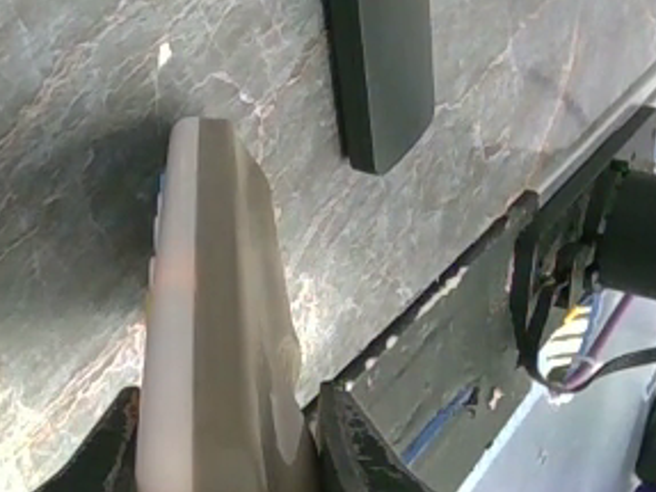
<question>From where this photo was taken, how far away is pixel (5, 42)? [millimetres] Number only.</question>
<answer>168</answer>
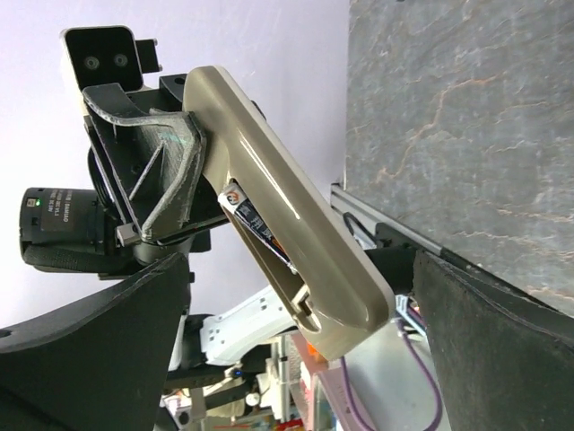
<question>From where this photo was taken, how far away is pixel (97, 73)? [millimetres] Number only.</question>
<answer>258</answer>
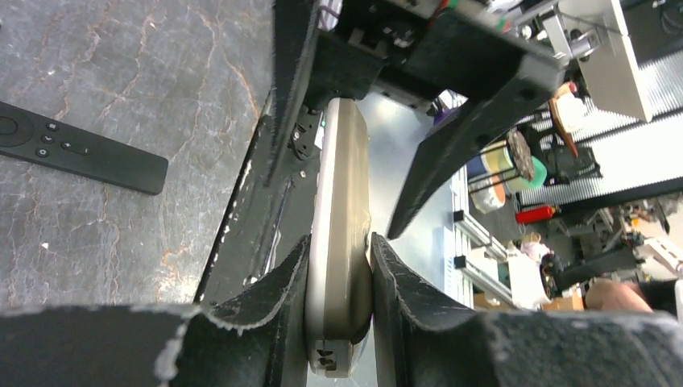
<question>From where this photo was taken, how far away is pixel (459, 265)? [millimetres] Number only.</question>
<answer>737</answer>
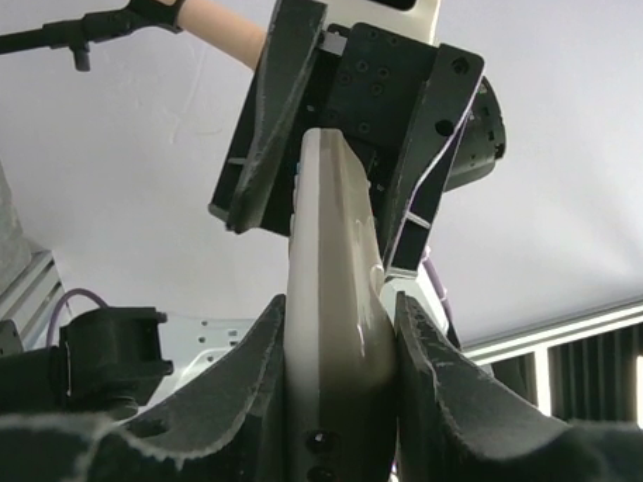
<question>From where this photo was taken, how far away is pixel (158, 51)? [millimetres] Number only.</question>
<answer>757</answer>
